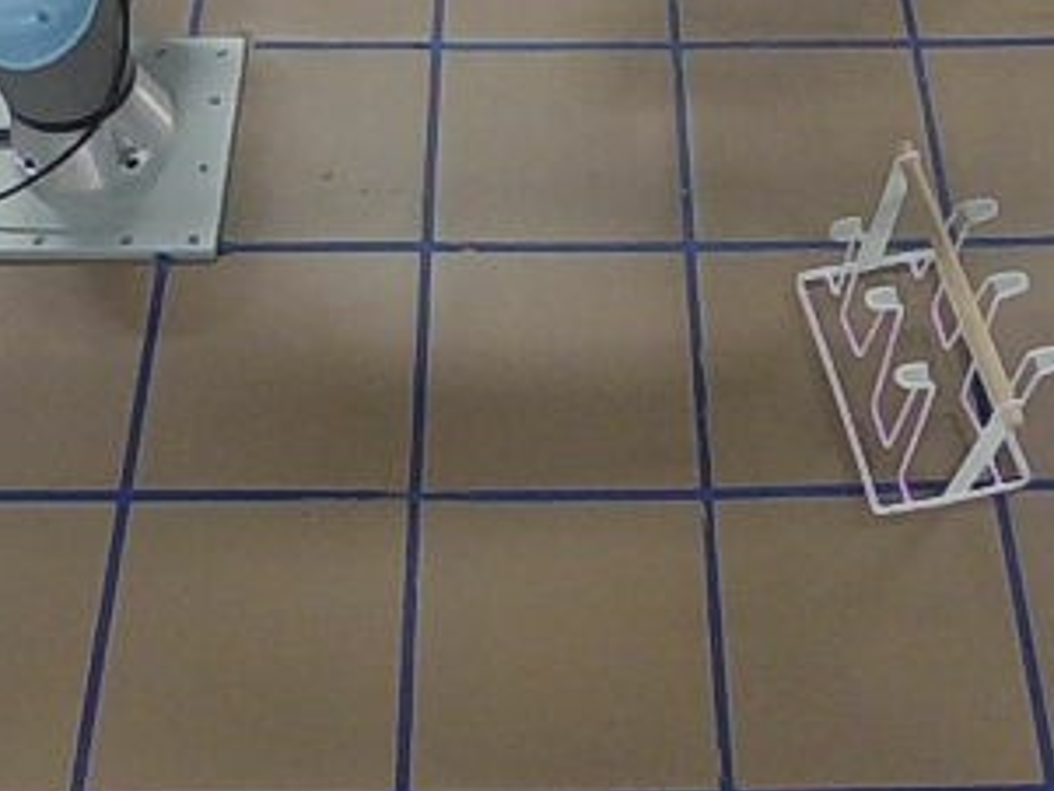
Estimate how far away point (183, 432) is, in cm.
109.1
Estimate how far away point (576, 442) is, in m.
1.087
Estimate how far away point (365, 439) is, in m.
1.088
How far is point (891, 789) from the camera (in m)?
0.947
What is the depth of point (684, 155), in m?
1.231
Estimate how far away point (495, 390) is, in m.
1.112
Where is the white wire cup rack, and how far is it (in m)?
(905, 327), 1.139 m
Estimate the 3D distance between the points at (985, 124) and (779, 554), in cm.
49.3
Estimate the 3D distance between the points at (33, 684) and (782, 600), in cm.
58.2
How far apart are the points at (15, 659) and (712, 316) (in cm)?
63.3
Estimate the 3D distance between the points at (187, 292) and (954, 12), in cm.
80.4
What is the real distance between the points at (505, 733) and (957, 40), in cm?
80.8
